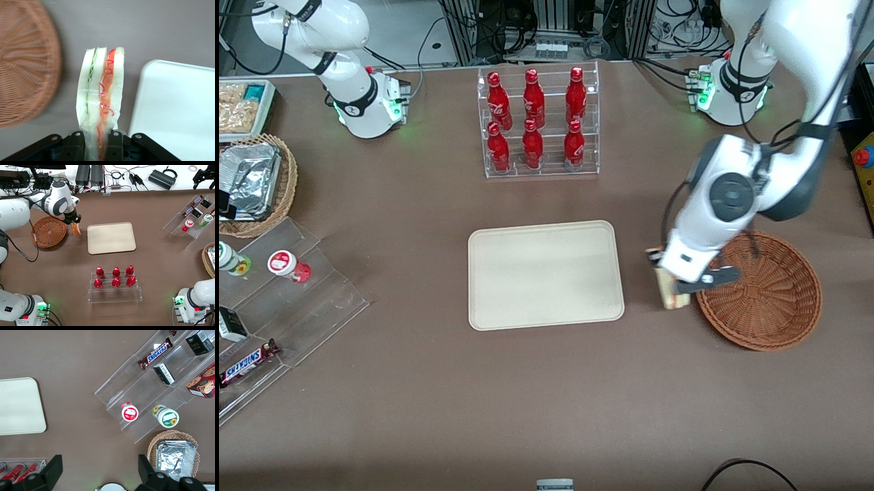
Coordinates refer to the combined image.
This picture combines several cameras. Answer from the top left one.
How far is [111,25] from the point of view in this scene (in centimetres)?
26.9

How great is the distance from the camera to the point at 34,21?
25.3cm

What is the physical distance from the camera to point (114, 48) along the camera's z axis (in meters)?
0.280

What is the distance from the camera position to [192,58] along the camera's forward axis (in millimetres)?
284

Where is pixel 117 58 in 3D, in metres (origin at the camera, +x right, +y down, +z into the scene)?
(0.010, -0.027, 0.151)

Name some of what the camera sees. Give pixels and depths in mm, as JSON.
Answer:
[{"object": "pale triangular sandwich wedge", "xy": [100, 101], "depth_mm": 124}]

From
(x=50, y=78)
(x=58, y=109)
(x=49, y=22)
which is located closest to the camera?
(x=49, y=22)

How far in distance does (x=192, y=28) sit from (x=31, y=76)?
35.6cm

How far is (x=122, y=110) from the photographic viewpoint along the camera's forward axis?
314 mm

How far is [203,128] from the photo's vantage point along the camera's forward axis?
32.2 cm

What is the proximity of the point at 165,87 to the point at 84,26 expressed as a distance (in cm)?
22.3

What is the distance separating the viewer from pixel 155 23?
26.8cm

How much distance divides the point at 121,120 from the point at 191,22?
264 mm

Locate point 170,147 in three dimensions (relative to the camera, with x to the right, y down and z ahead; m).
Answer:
(0.160, 0.171, 0.336)

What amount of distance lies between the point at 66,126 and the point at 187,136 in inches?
12.00

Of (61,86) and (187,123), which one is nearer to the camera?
(61,86)

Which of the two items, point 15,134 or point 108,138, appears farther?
point 15,134

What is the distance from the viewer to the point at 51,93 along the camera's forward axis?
0.245 metres
